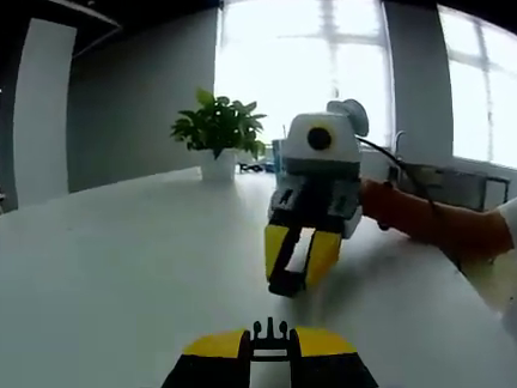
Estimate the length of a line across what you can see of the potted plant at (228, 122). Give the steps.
Actual span ≈ 27.7 cm
Endpoints: (195, 150), (251, 103)
Span in pixels = √((251 − 195)² + (150 − 103)²) = 73 px
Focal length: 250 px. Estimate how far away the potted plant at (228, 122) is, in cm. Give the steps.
Depth = focal length × actual span ÷ span in pixels = 250 × 27.7 ÷ 73 = 94.9 cm
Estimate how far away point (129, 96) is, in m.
2.467
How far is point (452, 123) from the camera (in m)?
1.795
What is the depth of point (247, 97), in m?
2.264
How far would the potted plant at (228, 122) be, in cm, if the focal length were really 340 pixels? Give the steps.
Depth = focal length × actual span ÷ span in pixels = 340 × 27.7 ÷ 73 = 129.0 cm
